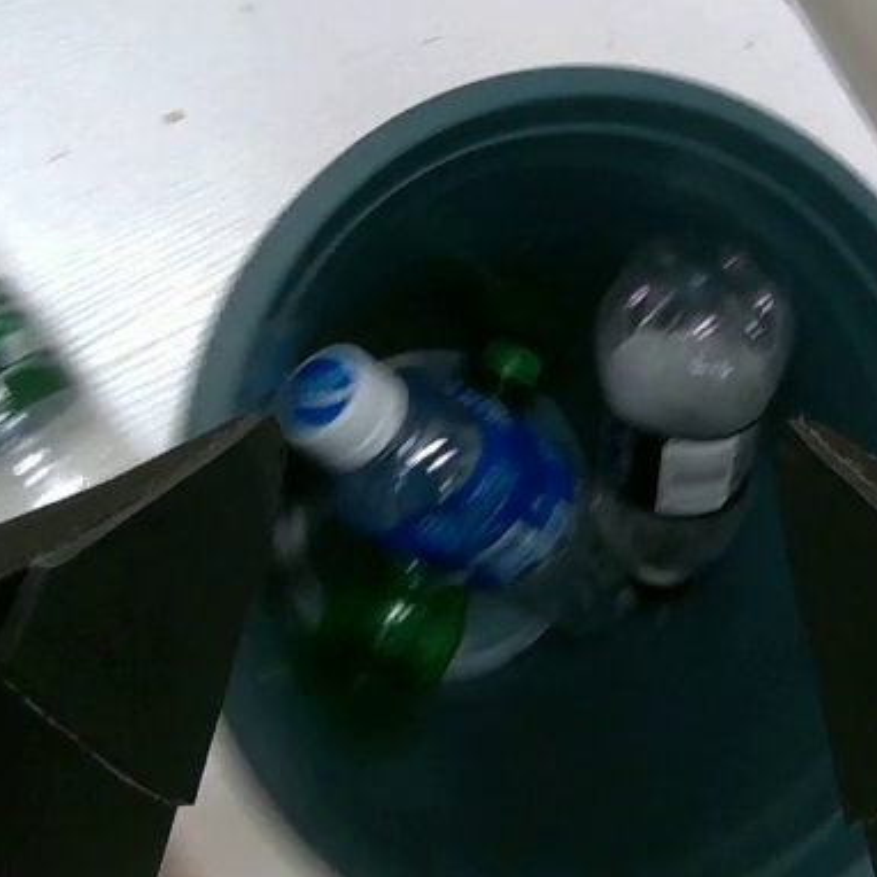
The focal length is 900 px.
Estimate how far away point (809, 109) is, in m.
0.581
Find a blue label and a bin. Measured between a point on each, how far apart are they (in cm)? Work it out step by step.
Blue label: at (510, 513), depth ≈ 31.9 cm
Bin: at (653, 747), depth ≈ 32.7 cm
Offset across the image ≈ 10.1 cm
Depth offset = 32.7 − 31.9 = 0.8 cm
Total distance = √(offset across the image² + depth offset²) = √(10.1² + 0.8²) = 10.1 cm
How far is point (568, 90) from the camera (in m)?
0.252
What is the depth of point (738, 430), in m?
0.324
